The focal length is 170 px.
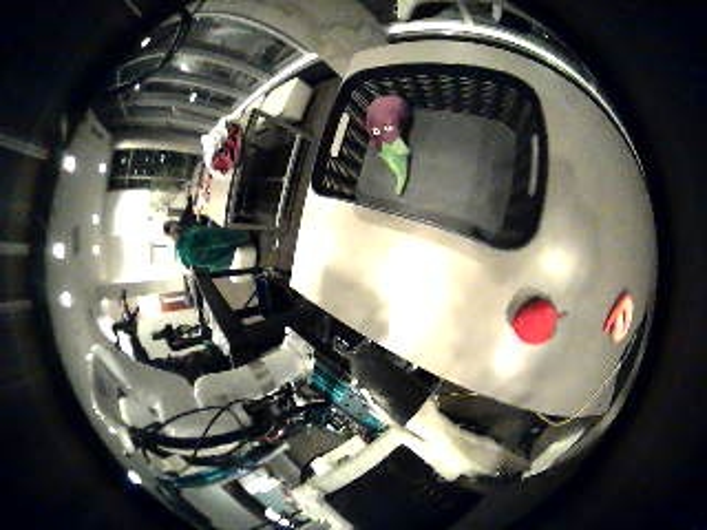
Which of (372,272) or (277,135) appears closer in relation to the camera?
(372,272)

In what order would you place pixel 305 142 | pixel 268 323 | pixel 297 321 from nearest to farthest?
pixel 268 323 < pixel 297 321 < pixel 305 142

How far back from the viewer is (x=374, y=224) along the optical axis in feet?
1.246

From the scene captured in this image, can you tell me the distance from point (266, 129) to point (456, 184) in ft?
9.051

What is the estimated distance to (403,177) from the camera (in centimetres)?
30.9

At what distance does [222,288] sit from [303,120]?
3.345 m

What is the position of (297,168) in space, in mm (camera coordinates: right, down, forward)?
(-550, -939, 1505)

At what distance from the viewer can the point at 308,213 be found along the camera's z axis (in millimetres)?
496

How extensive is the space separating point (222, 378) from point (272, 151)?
233.5 centimetres

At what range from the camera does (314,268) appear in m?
0.494

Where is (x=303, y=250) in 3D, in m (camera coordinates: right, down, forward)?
(-0.151, -0.034, 0.516)

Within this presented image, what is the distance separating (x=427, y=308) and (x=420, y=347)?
0.321 feet

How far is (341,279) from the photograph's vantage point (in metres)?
0.442

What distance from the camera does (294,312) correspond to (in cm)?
78.8

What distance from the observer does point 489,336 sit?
25.1cm

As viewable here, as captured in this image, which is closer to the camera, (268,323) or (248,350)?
(248,350)

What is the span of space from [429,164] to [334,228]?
279mm

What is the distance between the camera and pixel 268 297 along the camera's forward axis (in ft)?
4.153

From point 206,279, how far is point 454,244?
1.259 metres

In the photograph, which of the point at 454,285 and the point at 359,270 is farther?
the point at 359,270

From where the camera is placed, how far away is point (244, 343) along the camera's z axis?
1.679ft

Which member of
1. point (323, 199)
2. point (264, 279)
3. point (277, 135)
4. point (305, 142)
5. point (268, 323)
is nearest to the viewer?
point (323, 199)

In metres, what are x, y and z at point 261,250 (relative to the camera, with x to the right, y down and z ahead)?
(-1.108, -0.133, 1.903)
